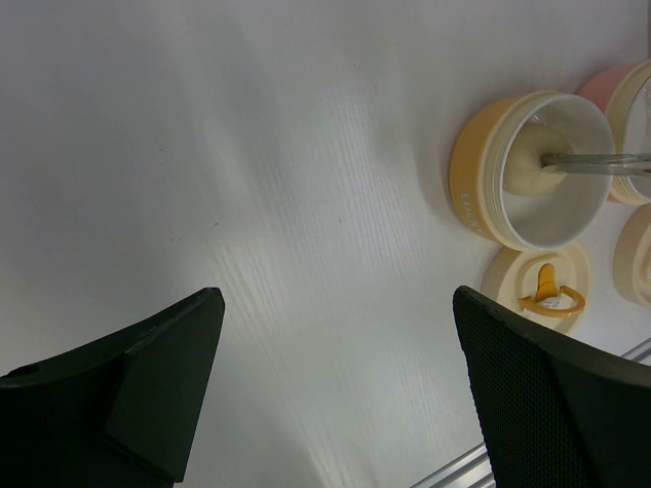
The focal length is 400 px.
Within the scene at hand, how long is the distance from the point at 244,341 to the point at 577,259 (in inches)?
11.93

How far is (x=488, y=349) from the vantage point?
115 mm

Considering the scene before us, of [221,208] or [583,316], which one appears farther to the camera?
[583,316]

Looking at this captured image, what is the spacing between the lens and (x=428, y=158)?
298 mm

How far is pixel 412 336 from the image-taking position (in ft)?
1.08

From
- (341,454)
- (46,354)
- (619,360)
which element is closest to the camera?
(619,360)

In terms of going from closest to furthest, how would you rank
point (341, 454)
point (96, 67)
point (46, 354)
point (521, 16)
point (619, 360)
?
1. point (619, 360)
2. point (96, 67)
3. point (46, 354)
4. point (521, 16)
5. point (341, 454)

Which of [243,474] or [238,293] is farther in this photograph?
[243,474]

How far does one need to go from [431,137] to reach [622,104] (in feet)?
0.48

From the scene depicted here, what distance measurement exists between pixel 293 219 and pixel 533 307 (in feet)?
0.73

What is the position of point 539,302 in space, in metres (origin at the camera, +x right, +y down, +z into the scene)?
(0.188, 0.051, 0.346)

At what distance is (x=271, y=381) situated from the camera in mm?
294

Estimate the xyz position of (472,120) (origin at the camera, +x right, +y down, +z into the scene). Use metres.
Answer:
(0.109, -0.091, 0.294)

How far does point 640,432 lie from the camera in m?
0.06

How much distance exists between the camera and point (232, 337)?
0.906 ft

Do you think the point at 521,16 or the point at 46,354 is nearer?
the point at 46,354

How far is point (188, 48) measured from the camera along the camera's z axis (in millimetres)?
228

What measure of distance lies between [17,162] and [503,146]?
286 millimetres

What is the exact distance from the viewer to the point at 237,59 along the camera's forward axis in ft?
0.78

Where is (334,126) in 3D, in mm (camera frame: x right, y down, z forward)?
(6, -78, 268)

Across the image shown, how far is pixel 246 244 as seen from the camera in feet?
0.87

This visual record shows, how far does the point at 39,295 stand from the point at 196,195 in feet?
0.34

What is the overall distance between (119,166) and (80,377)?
0.617ft
